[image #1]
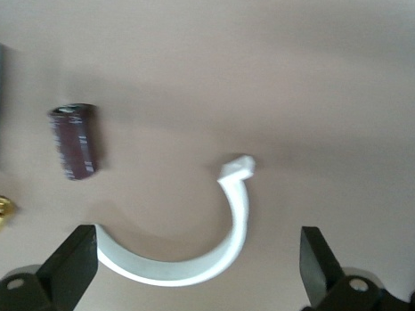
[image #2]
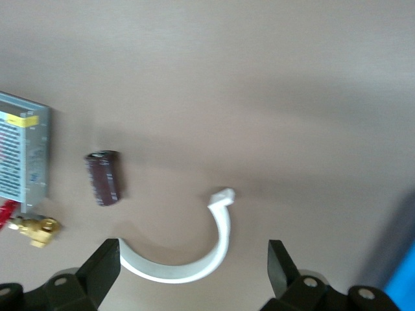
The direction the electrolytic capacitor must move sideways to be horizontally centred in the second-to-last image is right.
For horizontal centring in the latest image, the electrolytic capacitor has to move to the right.
